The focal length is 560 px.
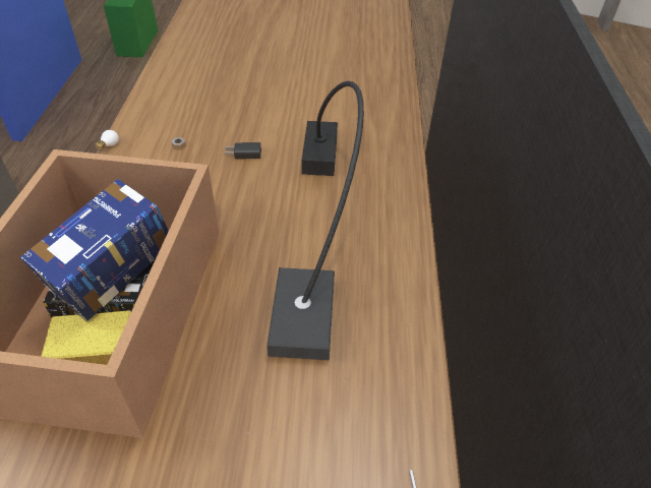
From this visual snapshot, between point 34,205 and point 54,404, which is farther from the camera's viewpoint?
point 34,205

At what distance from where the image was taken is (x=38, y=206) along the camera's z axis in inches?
26.37

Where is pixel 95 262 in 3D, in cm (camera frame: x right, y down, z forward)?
(-24.1, 2.0, 58.5)

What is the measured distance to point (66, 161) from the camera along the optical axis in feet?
2.31

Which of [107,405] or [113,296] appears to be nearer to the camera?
[107,405]

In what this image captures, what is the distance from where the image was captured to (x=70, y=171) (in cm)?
71.7

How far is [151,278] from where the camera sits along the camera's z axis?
22.28 inches

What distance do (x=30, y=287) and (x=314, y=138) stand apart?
1.483ft

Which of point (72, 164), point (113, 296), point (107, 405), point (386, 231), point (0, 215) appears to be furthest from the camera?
point (0, 215)

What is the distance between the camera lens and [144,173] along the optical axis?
0.70 m

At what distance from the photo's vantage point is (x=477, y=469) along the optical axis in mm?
1183

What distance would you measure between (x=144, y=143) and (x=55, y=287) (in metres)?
0.41

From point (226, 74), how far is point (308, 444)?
75.2cm

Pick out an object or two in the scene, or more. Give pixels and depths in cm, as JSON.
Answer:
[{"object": "box", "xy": [99, 249], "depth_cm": 59.0}, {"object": "bulb", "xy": [107, 139], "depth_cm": 89.3}, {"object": "sponge", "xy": [84, 337], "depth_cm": 61.6}, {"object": "plug", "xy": [244, 150], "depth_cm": 88.5}]

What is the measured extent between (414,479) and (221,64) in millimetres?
857

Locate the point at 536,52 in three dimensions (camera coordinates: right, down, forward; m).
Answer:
(0.363, -0.329, 0.963)

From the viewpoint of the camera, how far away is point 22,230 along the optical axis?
645 millimetres

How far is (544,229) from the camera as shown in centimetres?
87.6
